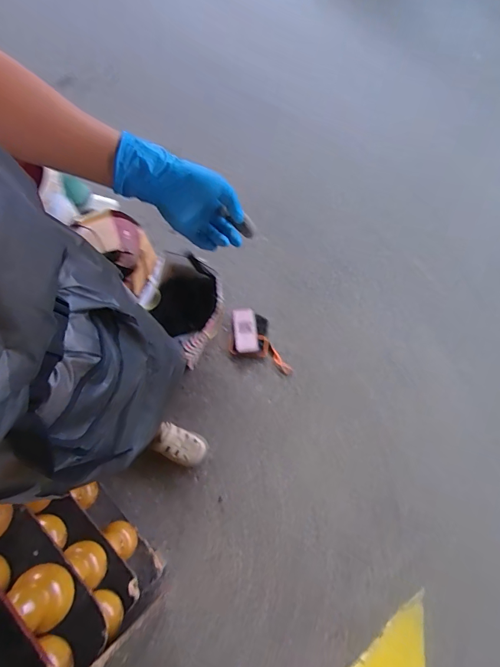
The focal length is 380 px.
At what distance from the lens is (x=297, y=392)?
4.314 ft

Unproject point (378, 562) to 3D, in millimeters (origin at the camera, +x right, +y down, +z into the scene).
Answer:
(414, 734, 1192)

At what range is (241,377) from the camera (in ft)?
4.38

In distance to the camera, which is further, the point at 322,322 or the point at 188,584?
the point at 322,322

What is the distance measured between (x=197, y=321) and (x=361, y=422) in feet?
2.18

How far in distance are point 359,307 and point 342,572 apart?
0.91m

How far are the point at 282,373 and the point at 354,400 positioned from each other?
0.26 m

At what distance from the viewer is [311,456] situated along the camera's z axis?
124.2 cm

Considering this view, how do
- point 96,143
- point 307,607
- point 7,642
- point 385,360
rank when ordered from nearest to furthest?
point 96,143 → point 7,642 → point 307,607 → point 385,360

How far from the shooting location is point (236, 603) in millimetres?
1119

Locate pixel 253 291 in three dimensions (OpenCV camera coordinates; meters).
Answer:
(0.014, -0.159, 1.449)

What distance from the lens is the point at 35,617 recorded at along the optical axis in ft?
2.00

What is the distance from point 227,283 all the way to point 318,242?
43.5 centimetres

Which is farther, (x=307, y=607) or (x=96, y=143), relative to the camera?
(x=307, y=607)

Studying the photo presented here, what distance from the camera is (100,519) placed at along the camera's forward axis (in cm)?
104.9

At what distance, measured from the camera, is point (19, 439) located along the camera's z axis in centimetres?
34.3

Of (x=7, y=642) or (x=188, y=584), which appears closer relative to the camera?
(x=7, y=642)

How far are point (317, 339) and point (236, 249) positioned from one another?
48.7cm

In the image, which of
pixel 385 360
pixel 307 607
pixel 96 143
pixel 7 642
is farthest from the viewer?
pixel 385 360

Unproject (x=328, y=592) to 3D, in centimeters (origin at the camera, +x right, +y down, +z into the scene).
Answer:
(24.5, 80.5, 115.1)

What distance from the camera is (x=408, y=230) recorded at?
1.62 metres

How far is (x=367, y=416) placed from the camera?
1261 mm

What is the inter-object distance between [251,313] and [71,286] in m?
1.00
